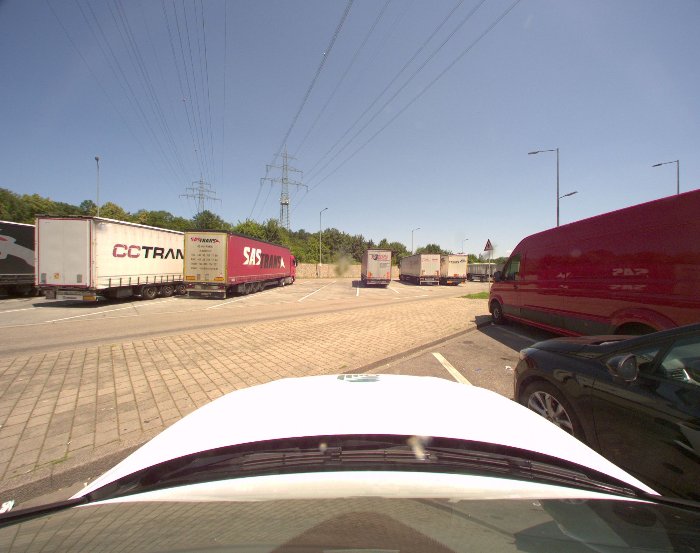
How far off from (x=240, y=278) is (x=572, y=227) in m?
16.5

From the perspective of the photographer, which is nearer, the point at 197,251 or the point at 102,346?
the point at 102,346

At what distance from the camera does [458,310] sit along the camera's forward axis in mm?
10058

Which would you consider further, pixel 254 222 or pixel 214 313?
pixel 254 222

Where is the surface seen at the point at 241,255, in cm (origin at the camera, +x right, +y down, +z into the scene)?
(-731, -122, 1695)

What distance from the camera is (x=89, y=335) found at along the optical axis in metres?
6.59

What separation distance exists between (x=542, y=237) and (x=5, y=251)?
23.2 metres

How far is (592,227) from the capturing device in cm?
459

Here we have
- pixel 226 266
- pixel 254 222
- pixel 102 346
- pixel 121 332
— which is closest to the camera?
pixel 102 346

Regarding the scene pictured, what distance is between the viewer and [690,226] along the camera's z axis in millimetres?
3155

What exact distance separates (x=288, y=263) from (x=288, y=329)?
71.7ft

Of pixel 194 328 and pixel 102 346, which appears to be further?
pixel 194 328

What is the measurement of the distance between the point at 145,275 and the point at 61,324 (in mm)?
6437

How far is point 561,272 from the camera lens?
5.24 metres

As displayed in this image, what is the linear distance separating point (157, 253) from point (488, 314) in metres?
17.2

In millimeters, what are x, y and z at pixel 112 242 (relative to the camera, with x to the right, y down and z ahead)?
(-11336, -1484, 12235)

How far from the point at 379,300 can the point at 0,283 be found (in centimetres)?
1941

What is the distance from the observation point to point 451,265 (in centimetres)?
3281

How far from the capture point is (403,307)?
10.8 meters

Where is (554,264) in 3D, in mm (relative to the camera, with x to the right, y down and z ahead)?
(4168, -214, 5470)

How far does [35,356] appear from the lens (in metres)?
4.41

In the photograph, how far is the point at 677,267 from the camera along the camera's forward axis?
3.23 meters

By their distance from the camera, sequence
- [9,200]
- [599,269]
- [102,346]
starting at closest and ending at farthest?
[599,269] < [102,346] < [9,200]
